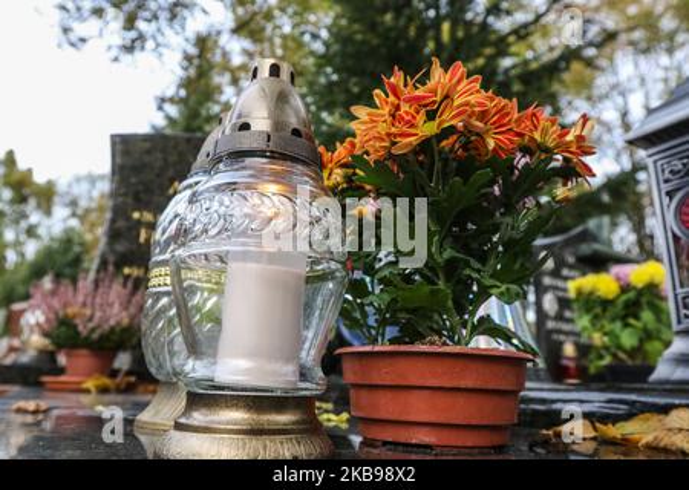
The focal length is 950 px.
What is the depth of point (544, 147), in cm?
77.6
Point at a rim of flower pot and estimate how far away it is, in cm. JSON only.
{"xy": [435, 351], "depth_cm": 72.0}
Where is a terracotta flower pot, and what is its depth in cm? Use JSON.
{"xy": [435, 394], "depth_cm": 72.4}
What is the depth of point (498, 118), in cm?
76.0
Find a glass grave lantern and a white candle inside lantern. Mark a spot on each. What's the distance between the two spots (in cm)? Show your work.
Glass grave lantern: pixel (257, 285), depth: about 68.1 cm
White candle inside lantern: pixel (262, 319), depth: about 67.9 cm
Difference across the image: about 2.4 cm
Depth difference = 68.1 - 67.9 = 0.2 cm
Straight-line distance = sqrt(difference across the image^2 + depth difference^2) = sqrt(2.4^2 + 0.2^2) = 2.4 cm
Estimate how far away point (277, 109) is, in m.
0.715
